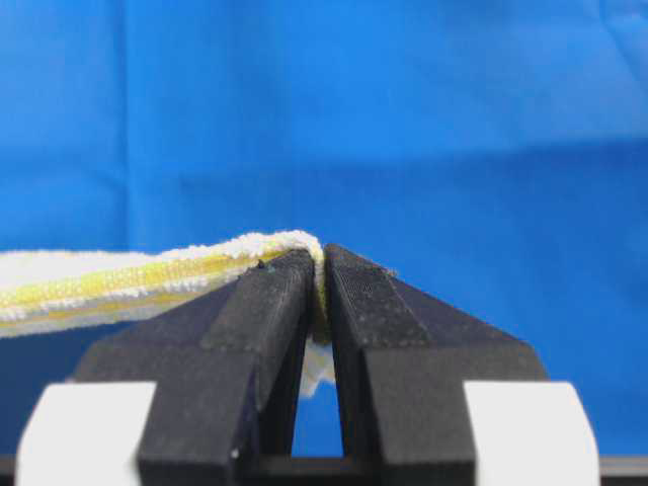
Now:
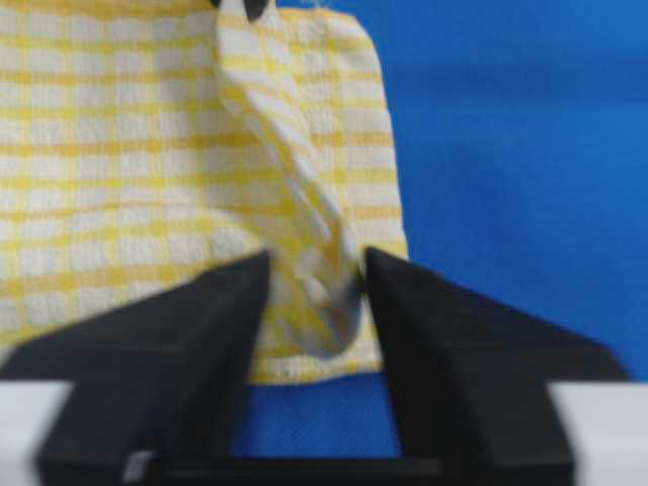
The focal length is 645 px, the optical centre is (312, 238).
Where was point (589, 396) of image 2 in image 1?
on the gripper
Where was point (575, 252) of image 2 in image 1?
out of view
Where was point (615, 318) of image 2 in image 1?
out of view
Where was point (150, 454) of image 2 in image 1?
on the gripper
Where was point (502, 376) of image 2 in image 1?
on the gripper
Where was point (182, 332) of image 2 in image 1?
on the gripper
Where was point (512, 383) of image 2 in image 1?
on the gripper
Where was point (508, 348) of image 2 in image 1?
on the gripper
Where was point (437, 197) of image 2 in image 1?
out of view
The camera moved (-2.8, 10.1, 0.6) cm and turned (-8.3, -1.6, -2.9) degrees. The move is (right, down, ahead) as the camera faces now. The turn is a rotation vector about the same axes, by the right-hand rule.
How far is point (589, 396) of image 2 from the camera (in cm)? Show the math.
In image 1: it moves with the camera, so can't triangulate
Depth by eye ≈ 8.1 cm
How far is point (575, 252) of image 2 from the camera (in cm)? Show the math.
In image 1: out of view, so can't triangulate
Depth by eye ≈ 23.0 cm
